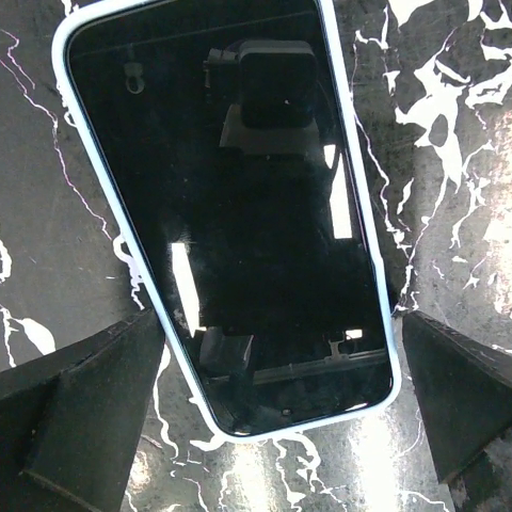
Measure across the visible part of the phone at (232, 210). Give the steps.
Real size ~ 7.5 cm
Edge pixels: (122, 232), (364, 184)
Size in pixels = sqrt((364 - 122)**2 + (232 - 184)**2) = 247 px
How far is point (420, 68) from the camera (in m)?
0.12
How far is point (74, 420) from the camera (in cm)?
8.6
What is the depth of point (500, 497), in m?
0.08
